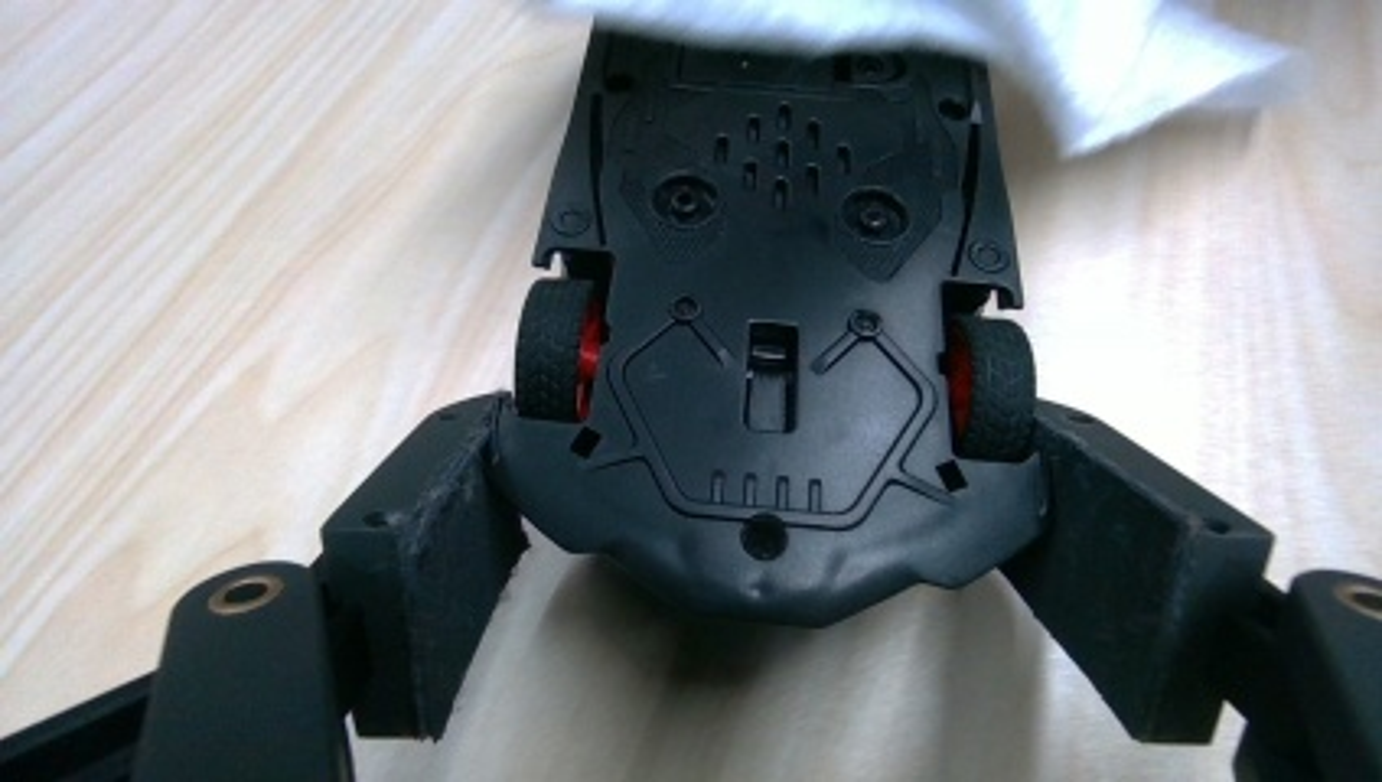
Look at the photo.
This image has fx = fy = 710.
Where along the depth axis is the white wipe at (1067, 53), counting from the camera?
4.1 inches
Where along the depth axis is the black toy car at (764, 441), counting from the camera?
3.0 inches
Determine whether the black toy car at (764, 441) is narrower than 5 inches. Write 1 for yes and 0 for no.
1
